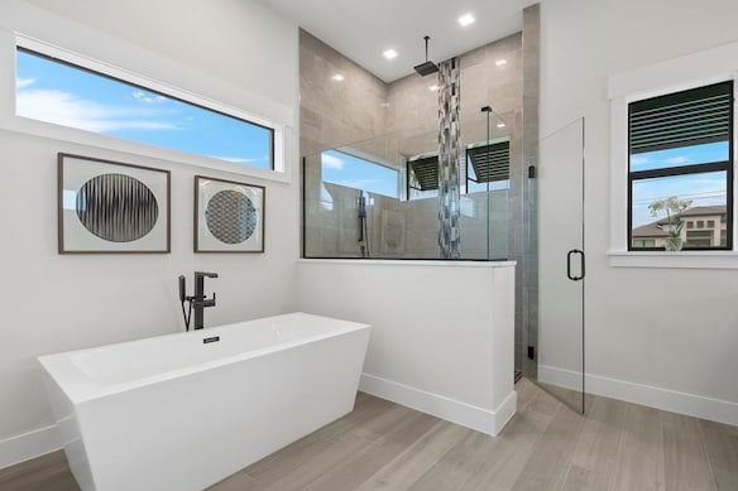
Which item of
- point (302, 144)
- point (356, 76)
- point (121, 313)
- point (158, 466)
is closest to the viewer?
point (158, 466)

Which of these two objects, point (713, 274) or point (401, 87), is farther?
point (401, 87)

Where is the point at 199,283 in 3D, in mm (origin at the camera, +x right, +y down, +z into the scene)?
(-1175, 262, 2528)

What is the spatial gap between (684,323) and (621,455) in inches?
44.1

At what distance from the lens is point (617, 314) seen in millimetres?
2723

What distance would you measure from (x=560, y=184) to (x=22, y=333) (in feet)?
12.0

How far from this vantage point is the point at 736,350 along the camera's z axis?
2313 mm

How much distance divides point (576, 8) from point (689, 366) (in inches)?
113

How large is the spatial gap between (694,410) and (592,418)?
71 centimetres

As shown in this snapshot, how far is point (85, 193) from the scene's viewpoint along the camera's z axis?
2.19 meters

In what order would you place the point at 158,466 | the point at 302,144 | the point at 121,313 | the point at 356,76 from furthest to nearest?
the point at 356,76 → the point at 302,144 → the point at 121,313 → the point at 158,466

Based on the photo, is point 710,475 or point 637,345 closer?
point 710,475

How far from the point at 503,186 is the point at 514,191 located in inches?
20.6

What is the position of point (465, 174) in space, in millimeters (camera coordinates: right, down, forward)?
(763, -557, 2835)

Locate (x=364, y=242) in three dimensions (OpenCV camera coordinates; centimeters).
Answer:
(-4, -2, 321)

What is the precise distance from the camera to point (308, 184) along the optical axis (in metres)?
3.54

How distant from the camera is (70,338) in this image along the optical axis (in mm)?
2141

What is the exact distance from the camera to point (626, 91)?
2672mm

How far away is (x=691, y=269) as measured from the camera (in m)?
2.44

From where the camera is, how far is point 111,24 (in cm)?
231

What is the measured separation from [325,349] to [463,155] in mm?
1839

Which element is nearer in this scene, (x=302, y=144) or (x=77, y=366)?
(x=77, y=366)

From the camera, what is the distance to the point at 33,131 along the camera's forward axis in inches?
79.3
